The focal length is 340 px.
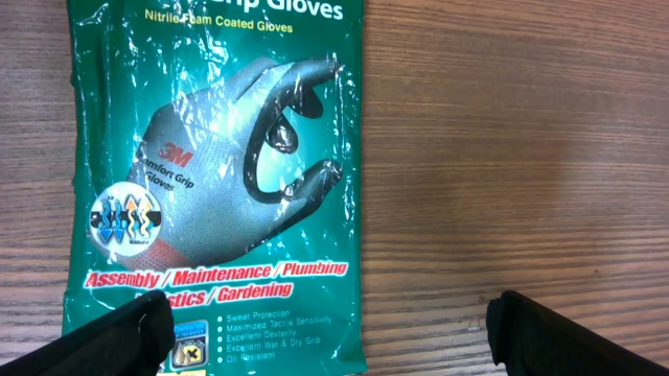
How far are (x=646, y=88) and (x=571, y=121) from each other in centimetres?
7.1

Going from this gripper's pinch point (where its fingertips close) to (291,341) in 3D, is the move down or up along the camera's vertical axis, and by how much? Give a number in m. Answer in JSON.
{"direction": "down", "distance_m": 0.039}

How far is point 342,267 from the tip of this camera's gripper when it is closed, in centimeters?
7.5

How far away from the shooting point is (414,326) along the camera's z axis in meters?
0.20

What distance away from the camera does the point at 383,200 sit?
7.52 inches

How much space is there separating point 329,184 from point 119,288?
103 millimetres

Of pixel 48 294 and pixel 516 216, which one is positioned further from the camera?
pixel 516 216

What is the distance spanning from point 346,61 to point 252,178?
7.5 centimetres

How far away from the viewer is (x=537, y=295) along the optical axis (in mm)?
217

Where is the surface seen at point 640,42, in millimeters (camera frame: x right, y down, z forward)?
(214, -103, 236)

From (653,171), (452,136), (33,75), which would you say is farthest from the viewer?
(653,171)

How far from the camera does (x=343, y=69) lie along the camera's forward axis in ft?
0.56

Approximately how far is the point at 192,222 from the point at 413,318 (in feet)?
0.43

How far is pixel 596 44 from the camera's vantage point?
0.23m

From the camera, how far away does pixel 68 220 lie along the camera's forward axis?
154 mm

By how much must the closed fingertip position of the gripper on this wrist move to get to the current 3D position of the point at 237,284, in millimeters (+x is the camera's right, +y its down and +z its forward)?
(-44, 10, 61)

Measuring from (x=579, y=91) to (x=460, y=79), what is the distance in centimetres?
9.0

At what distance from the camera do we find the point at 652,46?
23.9cm

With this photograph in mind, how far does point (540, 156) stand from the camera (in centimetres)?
21.6

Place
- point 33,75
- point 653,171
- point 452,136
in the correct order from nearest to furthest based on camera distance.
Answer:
point 33,75 < point 452,136 < point 653,171

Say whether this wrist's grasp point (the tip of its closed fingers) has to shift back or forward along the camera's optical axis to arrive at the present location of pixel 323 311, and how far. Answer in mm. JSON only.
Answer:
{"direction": "forward", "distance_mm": 72}

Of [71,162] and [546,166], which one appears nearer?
[71,162]

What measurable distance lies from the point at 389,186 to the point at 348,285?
59mm

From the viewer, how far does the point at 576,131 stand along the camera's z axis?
22.3 cm

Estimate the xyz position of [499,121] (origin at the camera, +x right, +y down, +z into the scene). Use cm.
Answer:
(10.1, -4.2, 20.9)

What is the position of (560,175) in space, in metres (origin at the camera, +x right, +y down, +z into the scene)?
(0.148, -0.008, 0.220)

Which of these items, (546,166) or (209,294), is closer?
(209,294)
